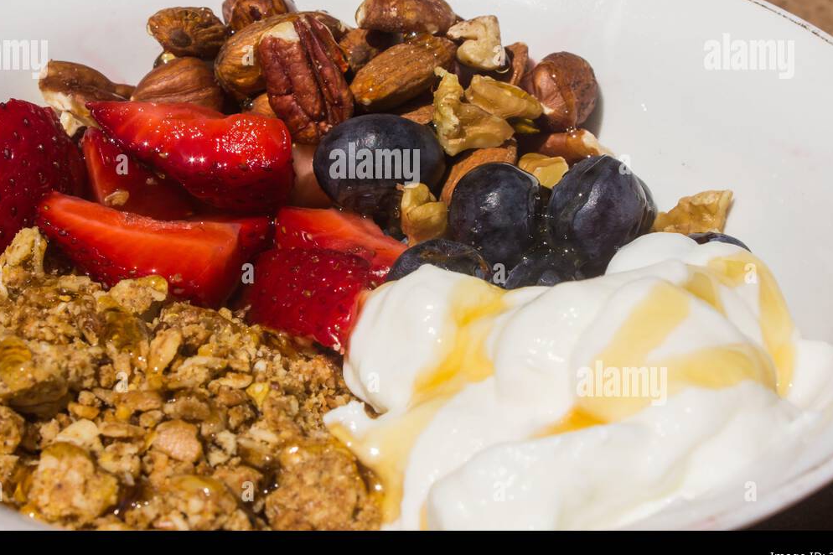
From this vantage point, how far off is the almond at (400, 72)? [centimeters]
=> 26.1 centimeters
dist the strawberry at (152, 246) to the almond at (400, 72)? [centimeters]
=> 5.3 centimeters
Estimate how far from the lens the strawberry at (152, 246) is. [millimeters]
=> 242 millimeters
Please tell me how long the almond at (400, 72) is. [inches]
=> 0.8 inches
